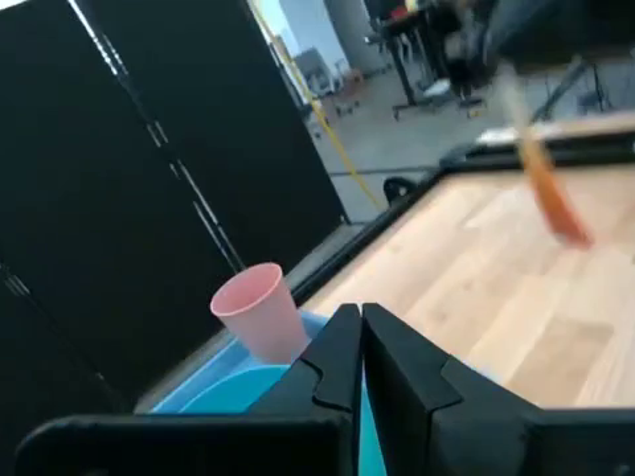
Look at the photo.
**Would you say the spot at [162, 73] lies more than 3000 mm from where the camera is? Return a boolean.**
False

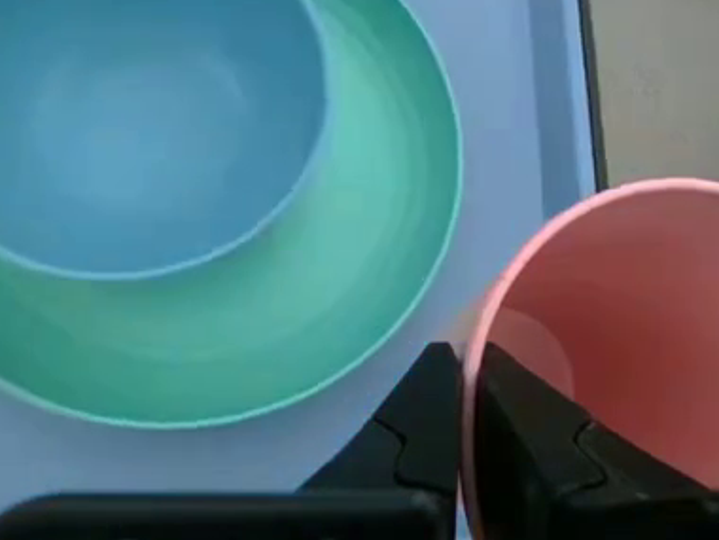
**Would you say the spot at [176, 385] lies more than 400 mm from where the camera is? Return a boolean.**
False

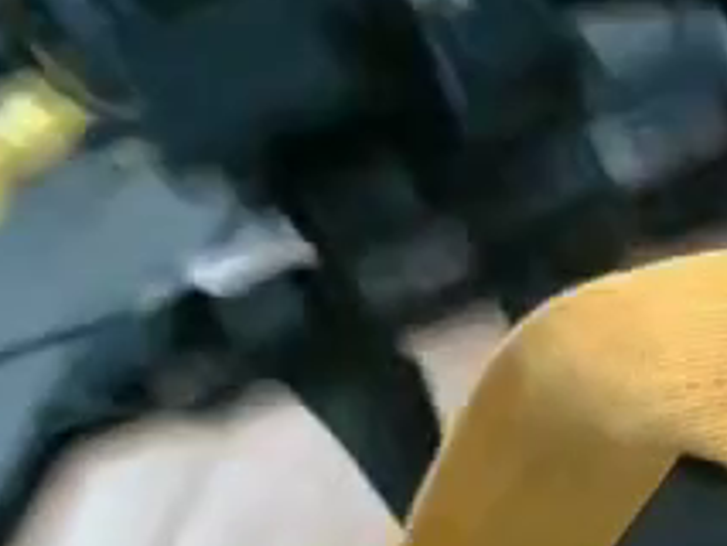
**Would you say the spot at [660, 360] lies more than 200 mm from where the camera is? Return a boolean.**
False

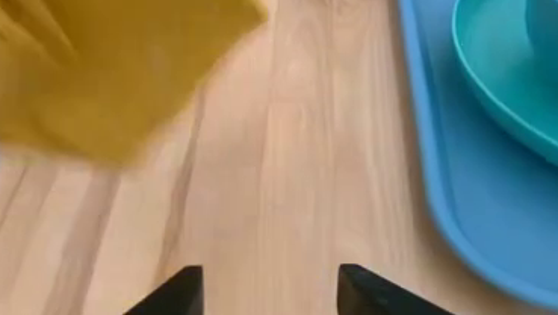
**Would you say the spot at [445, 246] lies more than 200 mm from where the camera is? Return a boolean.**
True

